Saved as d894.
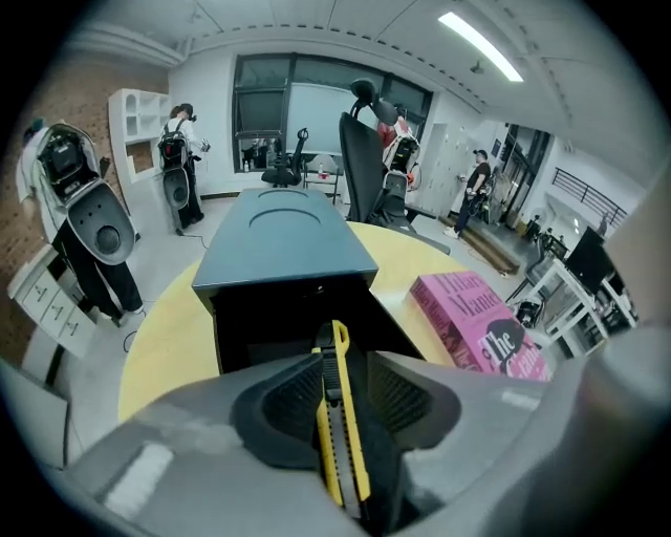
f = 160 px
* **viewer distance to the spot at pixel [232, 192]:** 2.41 metres
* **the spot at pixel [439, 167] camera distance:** 2.24 metres
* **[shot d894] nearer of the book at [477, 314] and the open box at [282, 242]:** the open box
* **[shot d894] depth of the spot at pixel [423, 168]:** 2.50 metres
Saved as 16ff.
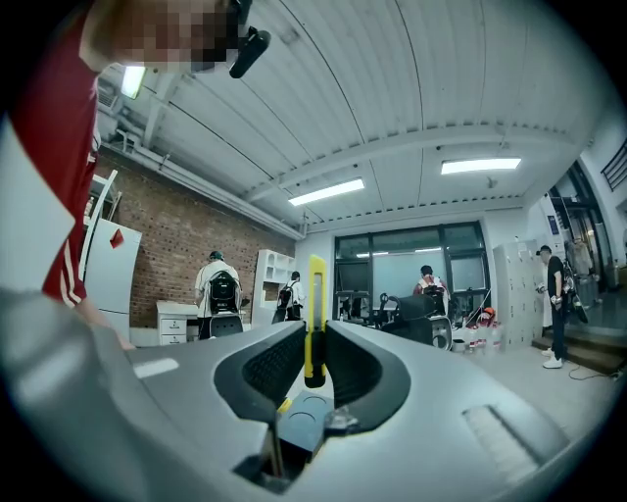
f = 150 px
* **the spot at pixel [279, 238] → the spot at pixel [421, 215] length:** 3.32 metres
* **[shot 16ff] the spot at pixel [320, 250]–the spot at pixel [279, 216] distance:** 1.37 metres
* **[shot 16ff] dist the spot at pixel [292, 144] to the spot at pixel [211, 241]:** 2.00 metres
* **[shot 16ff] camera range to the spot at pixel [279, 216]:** 3.60 metres
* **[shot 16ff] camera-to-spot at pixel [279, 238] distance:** 3.70 metres
